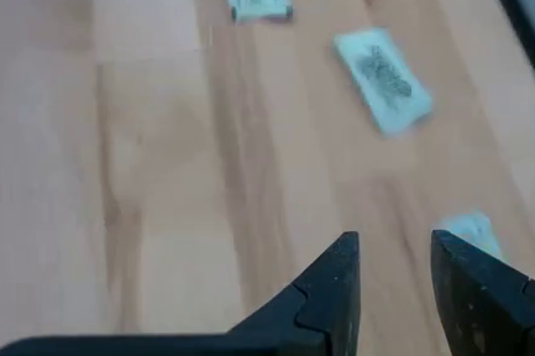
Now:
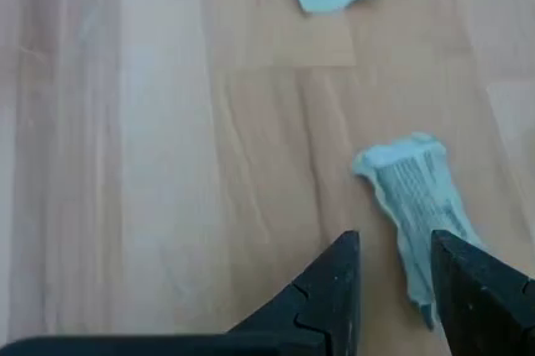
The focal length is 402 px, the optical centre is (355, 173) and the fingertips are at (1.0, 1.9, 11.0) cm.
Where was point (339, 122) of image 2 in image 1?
[416, 209]
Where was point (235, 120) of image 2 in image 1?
[353, 214]
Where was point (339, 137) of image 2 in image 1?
[418, 219]
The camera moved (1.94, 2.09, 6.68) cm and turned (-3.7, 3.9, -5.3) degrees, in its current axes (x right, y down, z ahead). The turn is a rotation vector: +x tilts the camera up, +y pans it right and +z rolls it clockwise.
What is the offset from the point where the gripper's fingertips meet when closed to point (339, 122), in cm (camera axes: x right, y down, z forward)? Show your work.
Same point in image 1: (416, 209)
Lens distortion: small
Without the rotation = (416, 209) rotated by (3.7, -3.9, 5.3) degrees = (386, 187)
Disparity in y = 187 - 122 = 65 px
Pixels from centre = 187 - 173 = 14 px
Depth = (focal length * move down - pixels from centre * move ahead) / disparity = (402 * 2.09 - 14 * 6.68) / 65 = (840.18 - 93.52) / 65 = 746.66 / 65 = 11.5 cm
Right of the camera = (x - centre x) * depth / focal length = (339 - 355) * 11.5 / 402 = -0.5 cm
Down from the camera = (y - centre y) * depth / focal length = (122 - 173) * 11.5 / 402 = -1.5 cm
From the fingertips = (right, down, depth) - fingertips = (-0.5, -1.5, 11.5) - (1.0, 1.9, 11.0) = (-1.5, -3.4, 0.5) cm
Between the fingers? no
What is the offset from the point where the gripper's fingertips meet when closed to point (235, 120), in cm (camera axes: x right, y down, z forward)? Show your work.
Same point in image 1: (353, 214)
Lens distortion: small
Without the rotation = (353, 214) rotated by (3.7, -3.9, 5.3) degrees = (323, 186)
Disparity in x = 323 - 235 = 88 px
Pixels from centre = 323 - 355 = -32 px
Depth = (focal length * move right - pixels from centre * move ahead) / disparity = (402 * 1.94 - (-32) * 6.68) / 88 = (779.88 - (-213.76)) / 88 = 993.64 / 88 = 11.3 cm
Right of the camera = (x - centre x) * depth / focal length = (235 - 355) * 11.3 / 402 = -3.4 cm
Down from the camera = (y - centre y) * depth / focal length = (120 - 173) * 11.3 / 402 = -1.5 cm
From the fingertips = (right, down, depth) - fingertips = (-3.4, -1.5, 11.3) - (1.0, 1.9, 11.0) = (-4.4, -3.4, 0.3) cm
Between the fingers? no
